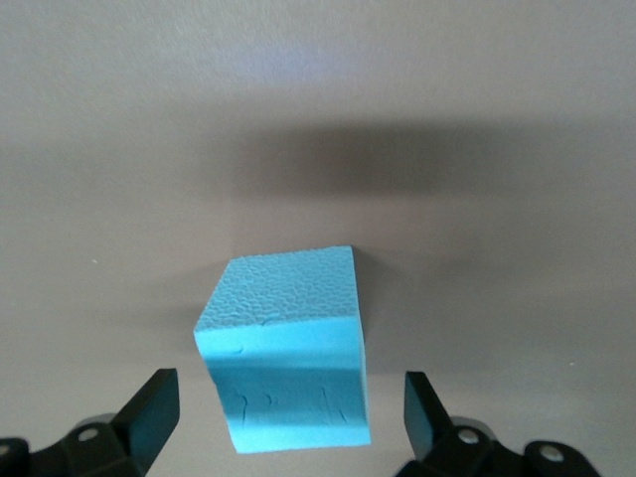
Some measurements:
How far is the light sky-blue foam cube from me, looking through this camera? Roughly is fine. 0.14 m
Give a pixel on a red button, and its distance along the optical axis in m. not in this picture
